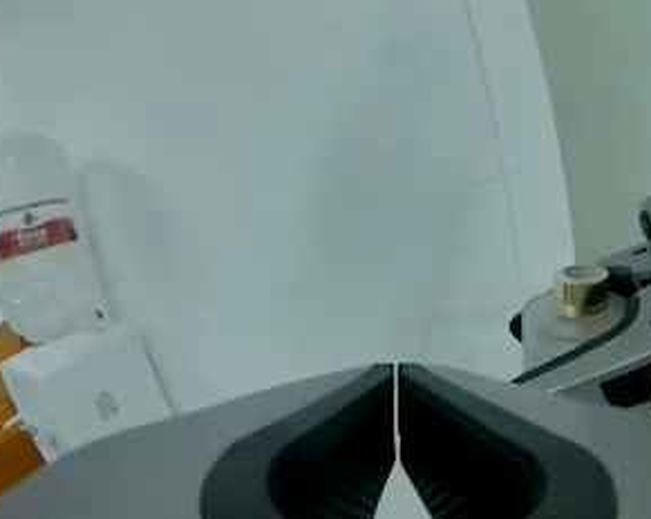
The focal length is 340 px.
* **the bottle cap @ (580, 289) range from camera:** 14.5 centimeters
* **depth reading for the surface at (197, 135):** 68.8 centimeters
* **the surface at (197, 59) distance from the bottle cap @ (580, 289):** 78.0 centimeters
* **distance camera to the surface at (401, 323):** 62.3 centimeters
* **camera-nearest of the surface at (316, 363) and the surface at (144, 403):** the surface at (316, 363)
